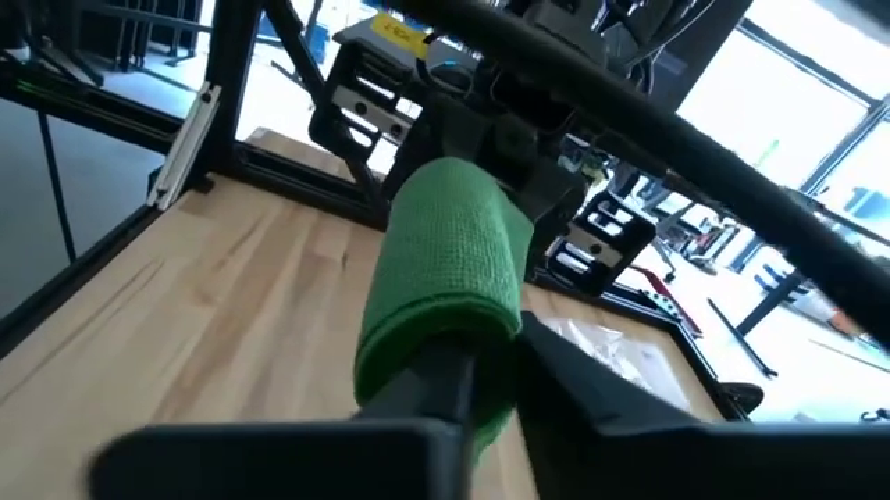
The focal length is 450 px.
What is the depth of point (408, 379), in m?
0.07
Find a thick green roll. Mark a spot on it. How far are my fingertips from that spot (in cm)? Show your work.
Where the fingertips would meet: pixel (497, 328), depth ≈ 10.9 cm
Thick green roll: pixel (447, 285), depth ≈ 9.0 cm
Forward = object depth - fingertip depth = 9.0 - 10.9 = -1.9 cm
Right of the fingertips ≈ -1.2 cm
Down from the fingertips ≈ -1.2 cm
Straight-line distance = √(forward² + right² + down²) = √((-1.9)² + (-1.2)² + (-1.2)²) = 2.5 cm
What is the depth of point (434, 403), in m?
0.06
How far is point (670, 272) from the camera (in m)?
3.33
